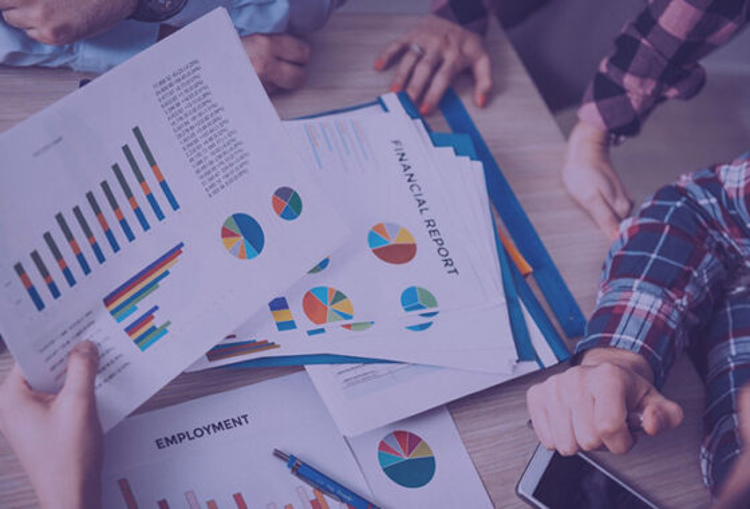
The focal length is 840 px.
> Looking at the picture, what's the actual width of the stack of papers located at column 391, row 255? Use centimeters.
Around 18.3 cm across.
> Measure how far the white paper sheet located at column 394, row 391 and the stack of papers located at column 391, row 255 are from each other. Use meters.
That's roughly 0.099 m.
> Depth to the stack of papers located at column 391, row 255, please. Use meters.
Around 0.597 m.
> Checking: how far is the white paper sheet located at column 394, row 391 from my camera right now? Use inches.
The depth is 22.0 in.
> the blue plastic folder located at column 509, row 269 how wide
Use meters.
Roughly 0.243 m.
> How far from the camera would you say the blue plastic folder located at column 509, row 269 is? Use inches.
About 24.9 in.
